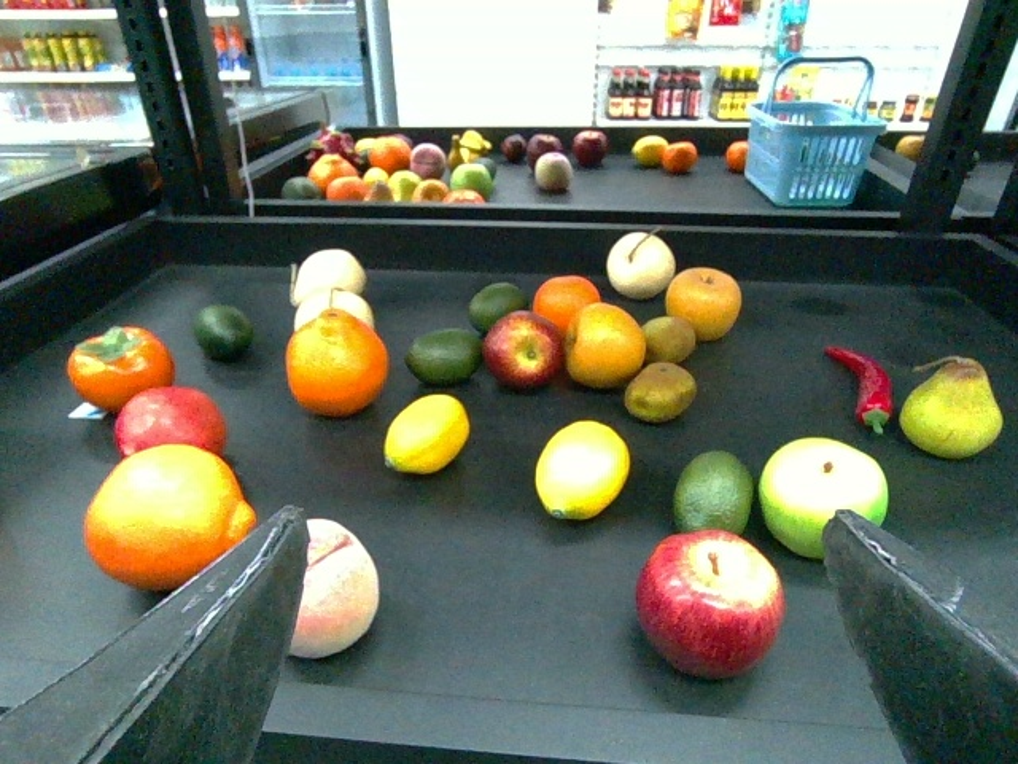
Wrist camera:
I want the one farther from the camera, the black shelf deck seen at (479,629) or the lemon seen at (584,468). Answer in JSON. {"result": "lemon"}
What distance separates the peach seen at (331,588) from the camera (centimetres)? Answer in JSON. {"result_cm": 35.9}
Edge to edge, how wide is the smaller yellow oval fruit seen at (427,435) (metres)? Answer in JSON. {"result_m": 0.082}
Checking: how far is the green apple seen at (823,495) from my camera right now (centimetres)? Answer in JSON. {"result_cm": 43.2}
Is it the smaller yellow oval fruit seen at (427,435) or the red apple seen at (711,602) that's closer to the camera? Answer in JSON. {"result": "red apple"}
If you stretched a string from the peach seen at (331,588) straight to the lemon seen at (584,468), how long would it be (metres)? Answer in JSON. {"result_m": 0.210}
